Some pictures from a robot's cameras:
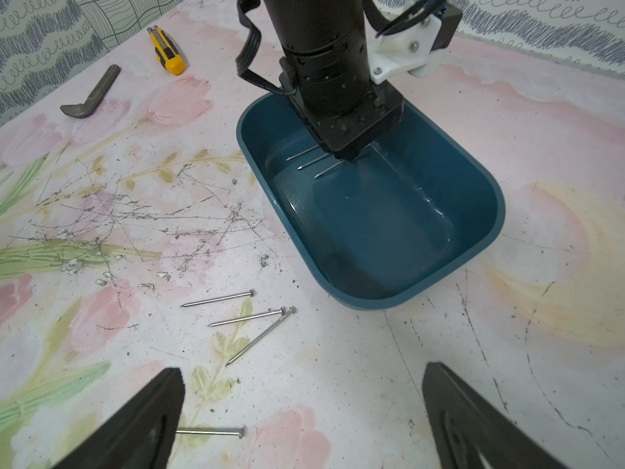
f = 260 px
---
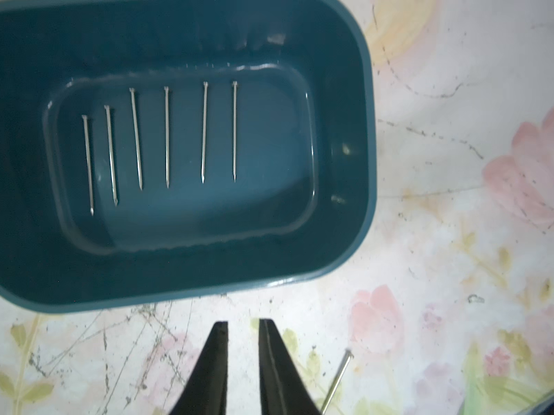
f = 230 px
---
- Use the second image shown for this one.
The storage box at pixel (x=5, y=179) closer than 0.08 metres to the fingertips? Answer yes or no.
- No
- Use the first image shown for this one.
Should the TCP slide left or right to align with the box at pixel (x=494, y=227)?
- Right
